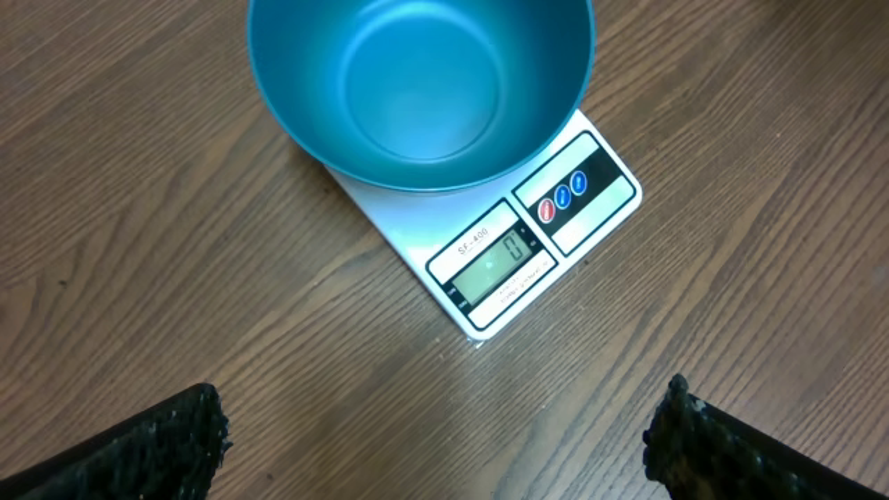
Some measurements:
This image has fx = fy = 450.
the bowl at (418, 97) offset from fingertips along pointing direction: 0.218 m
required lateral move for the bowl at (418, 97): left
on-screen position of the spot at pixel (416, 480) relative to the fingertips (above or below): below
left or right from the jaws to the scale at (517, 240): right
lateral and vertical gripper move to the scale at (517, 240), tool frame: right: 0.045 m, down: 0.048 m
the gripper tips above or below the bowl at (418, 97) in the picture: below
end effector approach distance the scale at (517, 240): 0.190 m
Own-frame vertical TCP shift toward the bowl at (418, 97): up
